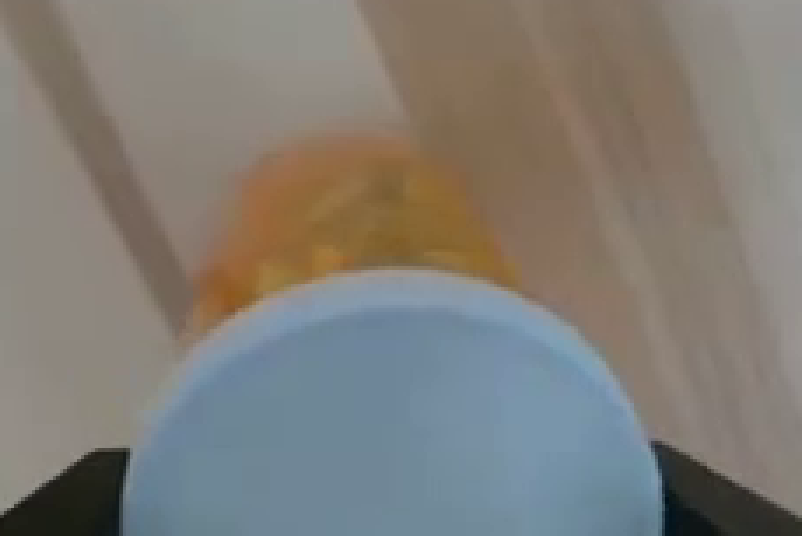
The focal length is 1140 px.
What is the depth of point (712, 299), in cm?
16.0
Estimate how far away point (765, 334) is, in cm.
16.2
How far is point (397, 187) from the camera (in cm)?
14.5
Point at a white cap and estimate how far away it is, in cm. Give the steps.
Pixel: (393, 478)
Edges: (124, 514), (660, 514)
Apparent size = 660 − 124 = 536 px
Actual size ≈ 4.3 cm
Depth = focal length × actual size ÷ apparent size = 1140 × 4.3 ÷ 536 = 9.1 cm
